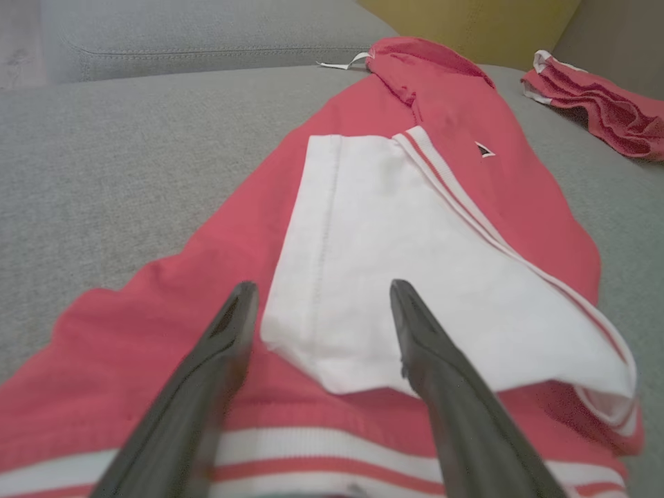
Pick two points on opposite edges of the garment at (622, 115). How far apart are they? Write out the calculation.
Actual span: about 4.9 cm
Opposite edges: (610, 145), (632, 93)
Apparent span = sqrt((632 - 610)^2 + (145 - 93)^2) = 56 px
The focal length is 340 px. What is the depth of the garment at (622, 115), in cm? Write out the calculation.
Depth = focal length * actual span / apparent span = 340 * 4.9 / 56 = 29.8 cm
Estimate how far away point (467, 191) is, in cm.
16.8
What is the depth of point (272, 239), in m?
0.139
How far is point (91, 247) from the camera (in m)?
0.138
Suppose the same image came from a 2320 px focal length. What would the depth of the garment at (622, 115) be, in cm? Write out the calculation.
Depth = focal length * actual span / apparent span = 2320 * 4.9 / 56 = 203.0 cm
